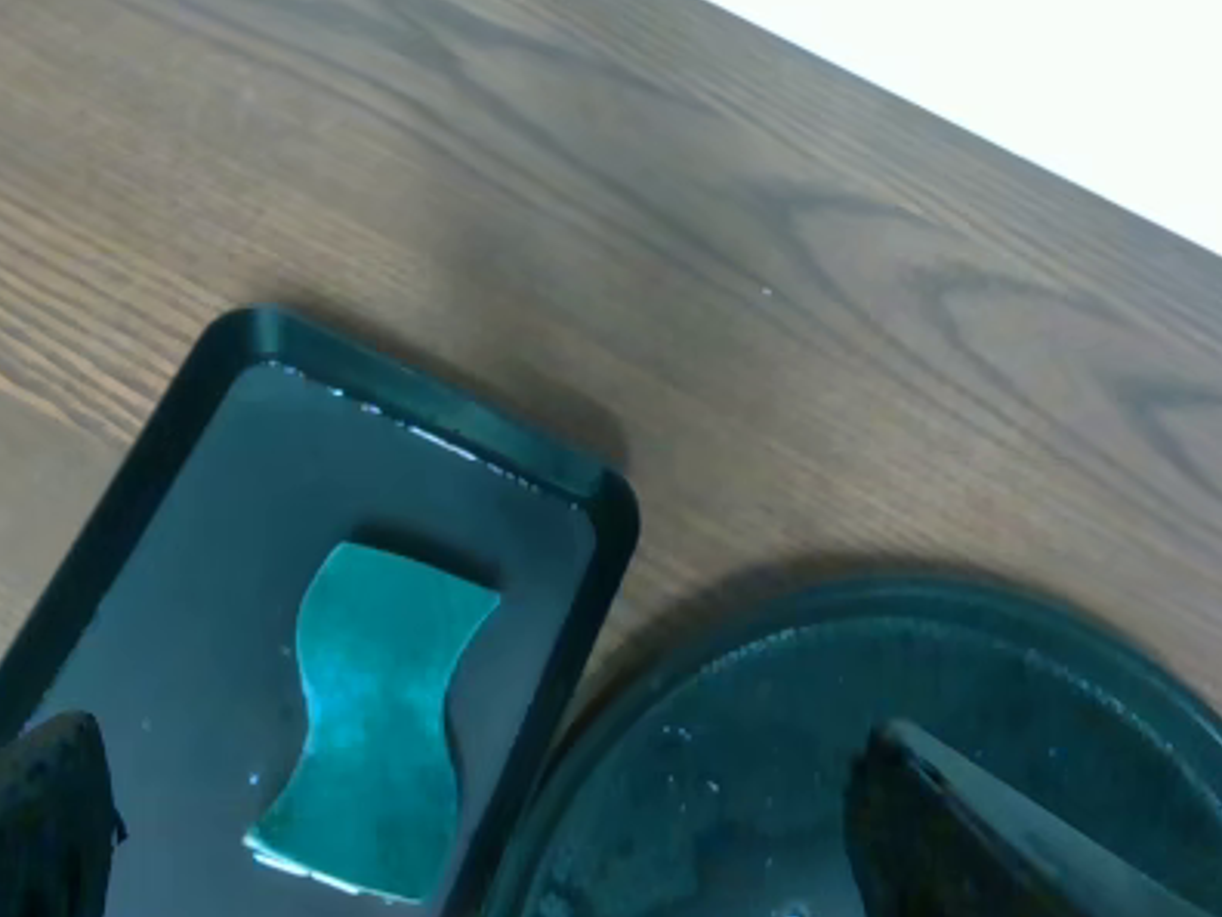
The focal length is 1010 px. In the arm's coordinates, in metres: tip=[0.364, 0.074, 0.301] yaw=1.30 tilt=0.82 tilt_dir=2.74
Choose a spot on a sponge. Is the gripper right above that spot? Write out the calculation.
Sponge: pixel (374, 714)
Going straight down, the gripper lands at: (368, 777)
Offset right in the image ≈ 0.001 m
Offset up in the image ≈ 0.022 m
Image right, in the arm's axes = (cos(yaw), sin(yaw)) = (cos(1.30), sin(1.30)) = (0.267, 0.964)
Image up, in the arm's axes = (-sin(yaw), cos(yaw)) = (-0.964, 0.267)
Move = offset right × image right + offset up × image up = 0.001 × (0.267, 0.964) + 0.022 × (-0.964, 0.267) = (-0.021, 0.007) m
Target = tip + move = (0.364, 0.074) + (-0.021, 0.007) = (0.343, 0.081) m
Length of the move = √((-0.021)² + 0.007²) = 0.022 m
Lined up (within 0.02 m)? 0.022 ≥ 0.02, so no
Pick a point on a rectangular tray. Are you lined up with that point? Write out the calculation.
Rectangular tray: pixel (155, 600)
Going straight down, the gripper lands at: (368, 777)
Offset right in the image ≈ -0.086 m
Offset up in the image ≈ 0.065 m
Image right, in the arm's axes = (cos(yaw), sin(yaw)) = (cos(1.30), sin(1.30)) = (0.267, 0.964)
Image up, in the arm's axes = (-sin(yaw), cos(yaw)) = (-0.964, 0.267)
Move = offset right × image right + offset up × image up = -0.086 × (0.267, 0.964) + 0.065 × (-0.964, 0.267) = (-0.086, -0.066) m
Target = tip + move = (0.364, 0.074) + (-0.086, -0.066) = (0.278, 0.008) m
Length of the move = √((-0.086)² + (-0.066)²) = 0.108 m
Lined up (within 0.02 m)? 0.108 ≥ 0.02, so no
